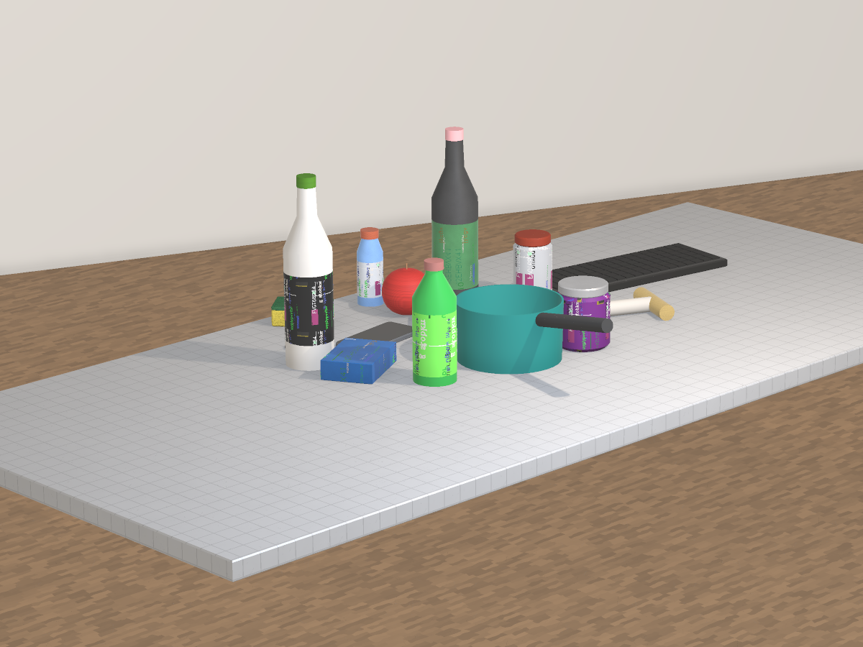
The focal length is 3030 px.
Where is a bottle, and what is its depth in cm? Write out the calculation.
Location: (370, 269)
Edge pixels: (369, 227), (370, 306)
Size in pixels = √((370 − 369)² + (306 − 227)²) = 79 px
True size ≈ 13.3 cm
Depth = focal length × true size / size in pixels = 3030 × 13.3 / 79 = 510.1 cm
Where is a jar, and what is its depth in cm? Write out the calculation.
Location: (533, 259)
Edge pixels: (532, 229), (532, 285)
Size in pixels = 285 − 229 = 56 px
True size ≈ 9.1 cm
Depth = focal length × true size / size in pixels = 3030 × 9.1 / 56 = 492.4 cm
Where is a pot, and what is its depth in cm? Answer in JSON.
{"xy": [515, 328], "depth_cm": 462.7}
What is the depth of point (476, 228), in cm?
494.3
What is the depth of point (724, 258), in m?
5.208
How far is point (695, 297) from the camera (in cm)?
503.2
